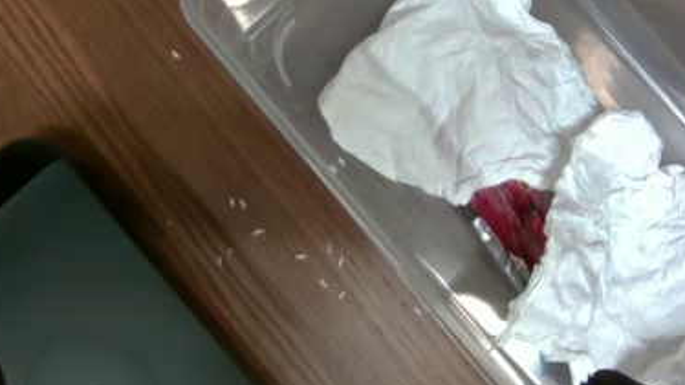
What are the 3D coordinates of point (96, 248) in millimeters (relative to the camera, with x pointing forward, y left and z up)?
(343, 146, -33)

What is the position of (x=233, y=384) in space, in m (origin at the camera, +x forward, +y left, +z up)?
(0.345, 0.064, -0.112)

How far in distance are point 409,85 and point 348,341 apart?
15.0cm

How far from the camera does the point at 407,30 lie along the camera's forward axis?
31.0 centimetres

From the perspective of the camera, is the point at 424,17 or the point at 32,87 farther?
the point at 32,87

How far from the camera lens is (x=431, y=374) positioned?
35.0 centimetres

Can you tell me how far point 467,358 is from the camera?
0.351 metres

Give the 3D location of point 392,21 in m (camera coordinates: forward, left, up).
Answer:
(0.315, -0.026, 0.090)

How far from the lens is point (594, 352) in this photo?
1.050 ft

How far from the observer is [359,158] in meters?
0.328

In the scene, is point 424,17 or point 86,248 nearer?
point 424,17

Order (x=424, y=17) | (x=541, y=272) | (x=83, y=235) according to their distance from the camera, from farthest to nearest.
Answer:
1. (x=83, y=235)
2. (x=424, y=17)
3. (x=541, y=272)

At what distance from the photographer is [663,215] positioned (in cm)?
33.3

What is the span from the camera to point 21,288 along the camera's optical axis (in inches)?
13.49

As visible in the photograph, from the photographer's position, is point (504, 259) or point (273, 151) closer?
point (504, 259)

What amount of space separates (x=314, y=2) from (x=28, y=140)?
0.608 ft

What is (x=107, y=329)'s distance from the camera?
0.344 m

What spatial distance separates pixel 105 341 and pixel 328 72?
206 mm

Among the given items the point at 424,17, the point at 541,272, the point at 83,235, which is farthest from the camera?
the point at 83,235

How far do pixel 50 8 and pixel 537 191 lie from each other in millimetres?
300

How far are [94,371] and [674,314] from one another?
329mm

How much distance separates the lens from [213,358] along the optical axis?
344 millimetres

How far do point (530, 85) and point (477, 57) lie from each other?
0.103ft
